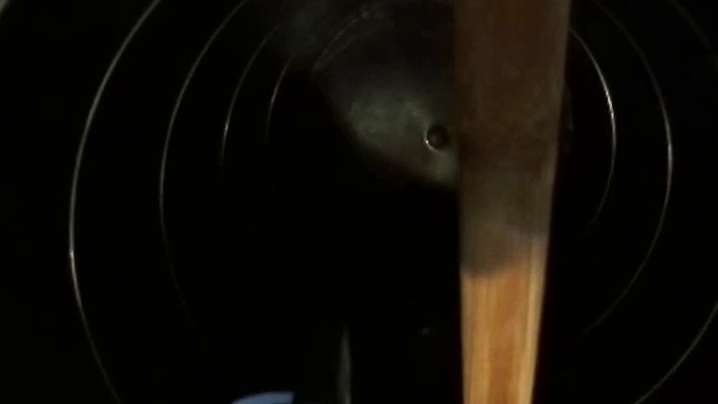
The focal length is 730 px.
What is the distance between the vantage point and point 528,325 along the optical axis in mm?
159

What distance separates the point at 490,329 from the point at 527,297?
1.1 centimetres

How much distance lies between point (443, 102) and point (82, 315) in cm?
25.1

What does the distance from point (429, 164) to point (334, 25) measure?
3.77 inches

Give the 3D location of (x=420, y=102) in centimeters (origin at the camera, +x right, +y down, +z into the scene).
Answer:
(3.7, -5.7, 42.7)

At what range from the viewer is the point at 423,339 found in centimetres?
40.4

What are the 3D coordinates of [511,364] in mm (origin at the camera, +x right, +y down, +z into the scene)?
(35, 37, 161)

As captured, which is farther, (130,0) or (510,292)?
(130,0)

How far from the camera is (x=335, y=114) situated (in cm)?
43.0

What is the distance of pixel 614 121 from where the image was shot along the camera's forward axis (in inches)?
14.70

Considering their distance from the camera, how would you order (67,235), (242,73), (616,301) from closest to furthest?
1. (67,235)
2. (242,73)
3. (616,301)

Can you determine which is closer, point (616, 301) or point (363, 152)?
point (616, 301)

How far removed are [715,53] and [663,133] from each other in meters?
0.075

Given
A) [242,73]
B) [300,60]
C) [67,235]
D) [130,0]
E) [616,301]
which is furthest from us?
[300,60]

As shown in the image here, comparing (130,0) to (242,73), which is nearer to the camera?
(130,0)

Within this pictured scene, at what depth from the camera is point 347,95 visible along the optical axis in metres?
0.427

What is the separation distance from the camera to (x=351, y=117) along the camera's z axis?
1.412 feet

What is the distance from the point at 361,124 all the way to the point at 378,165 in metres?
0.026

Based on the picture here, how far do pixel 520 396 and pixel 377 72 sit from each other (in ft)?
0.941

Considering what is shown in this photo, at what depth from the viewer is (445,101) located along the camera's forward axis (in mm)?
426

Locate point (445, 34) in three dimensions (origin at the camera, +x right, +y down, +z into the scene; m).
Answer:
(0.050, -0.094, 0.415)

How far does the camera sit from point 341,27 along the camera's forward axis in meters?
0.415

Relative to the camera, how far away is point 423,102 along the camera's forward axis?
42.7 cm
